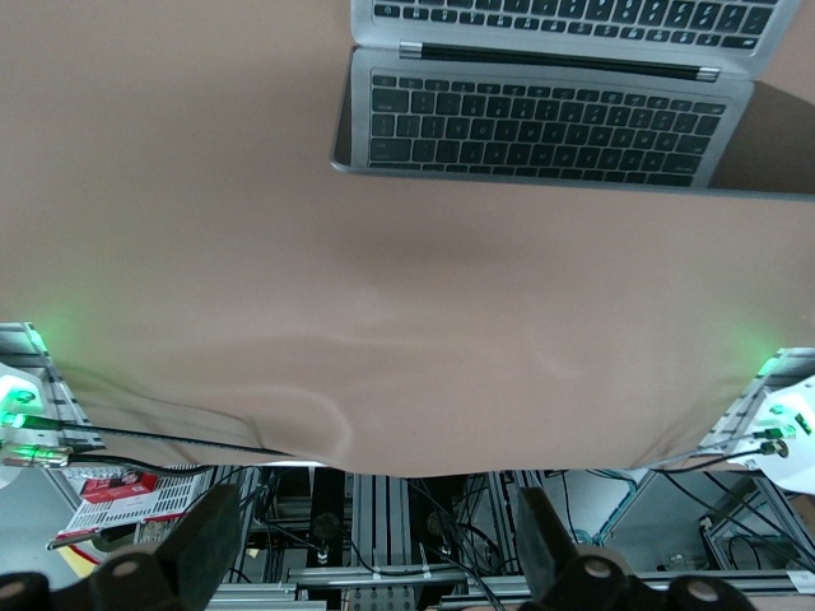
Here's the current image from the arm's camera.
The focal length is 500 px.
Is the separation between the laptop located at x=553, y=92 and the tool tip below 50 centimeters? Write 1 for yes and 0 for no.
1
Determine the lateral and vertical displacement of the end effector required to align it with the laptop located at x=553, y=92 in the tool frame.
right: 11.5 centimeters and up: 20.6 centimeters
